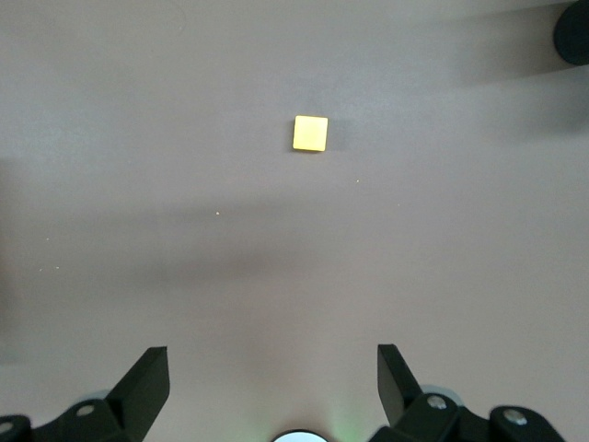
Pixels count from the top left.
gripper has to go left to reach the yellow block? no
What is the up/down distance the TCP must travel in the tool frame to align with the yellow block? You need 0.151 m up.
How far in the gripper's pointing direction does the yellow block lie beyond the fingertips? The yellow block is 0.399 m ahead.
